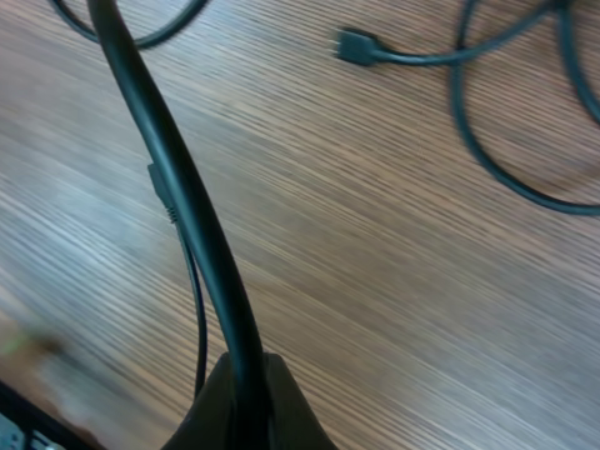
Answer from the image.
From where the picture was taken, the small connector @ 359,43 is about 21cm away.
Width-wise, the small connector @ 359,43 comes in at 2cm.
